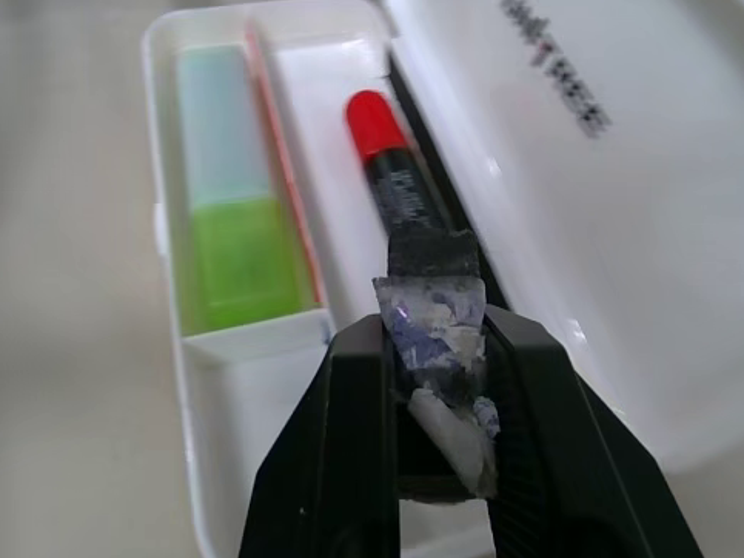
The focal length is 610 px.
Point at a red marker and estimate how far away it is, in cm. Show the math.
Position in the image: (407, 204)
Edges: (368, 175), (411, 155)
Size in pixels = sqrt((411 - 368)**2 + (175 - 155)**2) = 47 px
True size ~ 1.3 cm
Distance from the camera = focal length * true size / size in pixels = 610 * 1.3 / 47 = 16.9 cm
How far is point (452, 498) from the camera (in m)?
0.083
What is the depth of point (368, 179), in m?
0.171
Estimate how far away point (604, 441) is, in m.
0.065
